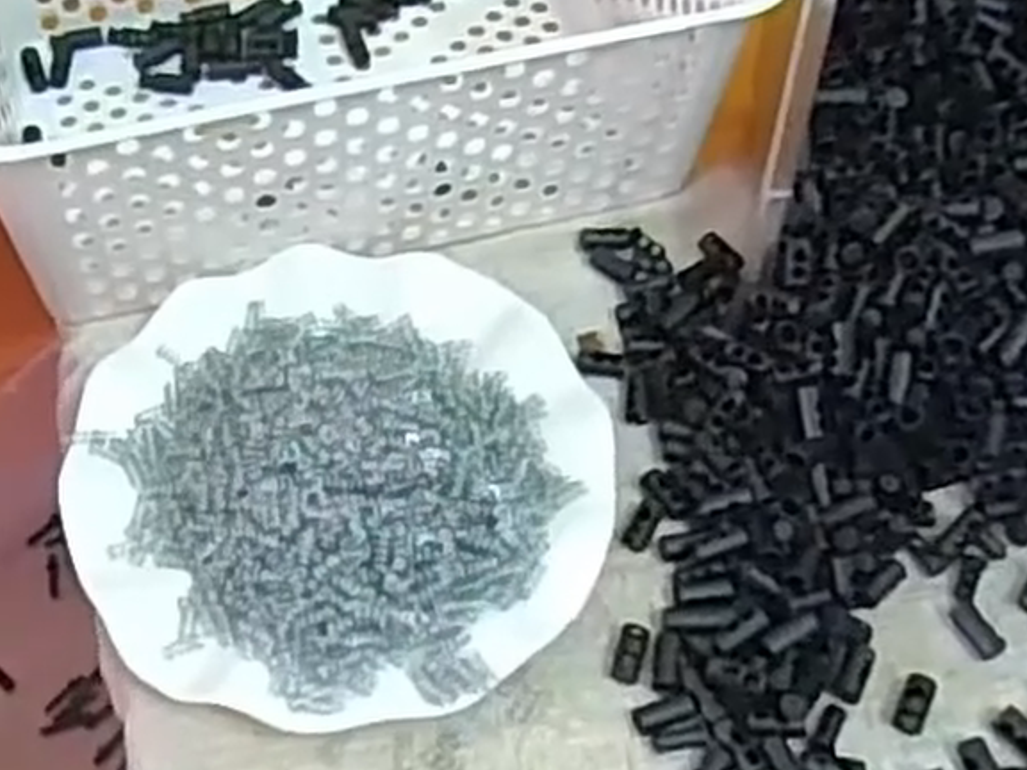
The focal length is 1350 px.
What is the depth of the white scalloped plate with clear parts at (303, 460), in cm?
45.7
